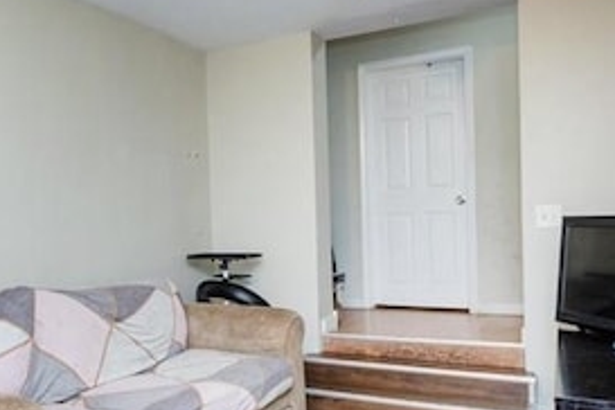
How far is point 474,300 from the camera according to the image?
5328 millimetres

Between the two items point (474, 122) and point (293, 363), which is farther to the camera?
point (474, 122)

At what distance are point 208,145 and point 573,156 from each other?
2.27m

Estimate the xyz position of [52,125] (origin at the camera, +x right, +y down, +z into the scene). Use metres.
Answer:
(-1.34, -0.42, 3.15)

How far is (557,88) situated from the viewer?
3.86 m

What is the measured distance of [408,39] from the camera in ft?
18.1

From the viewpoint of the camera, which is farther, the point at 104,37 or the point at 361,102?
the point at 361,102

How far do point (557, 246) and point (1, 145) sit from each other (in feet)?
9.79

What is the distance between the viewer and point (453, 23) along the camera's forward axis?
5.41 meters

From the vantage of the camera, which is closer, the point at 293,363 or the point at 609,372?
the point at 609,372

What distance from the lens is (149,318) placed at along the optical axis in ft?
10.6

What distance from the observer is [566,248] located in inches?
127

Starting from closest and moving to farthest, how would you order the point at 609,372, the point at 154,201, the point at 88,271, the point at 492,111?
the point at 609,372 < the point at 88,271 < the point at 154,201 < the point at 492,111

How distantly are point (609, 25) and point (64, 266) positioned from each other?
3127 mm

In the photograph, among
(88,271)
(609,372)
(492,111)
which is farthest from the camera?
(492,111)

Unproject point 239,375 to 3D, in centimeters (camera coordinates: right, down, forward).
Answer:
(-33, 80, 293)

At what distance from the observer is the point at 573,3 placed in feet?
12.6

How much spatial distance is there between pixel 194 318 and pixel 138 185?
0.92 m

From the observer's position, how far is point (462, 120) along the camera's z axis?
17.7ft

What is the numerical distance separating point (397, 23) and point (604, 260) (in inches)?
84.0

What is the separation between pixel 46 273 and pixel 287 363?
1.33 m

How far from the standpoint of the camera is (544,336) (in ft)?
12.6

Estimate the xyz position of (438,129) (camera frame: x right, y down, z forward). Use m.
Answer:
(0.97, -0.59, 5.48)
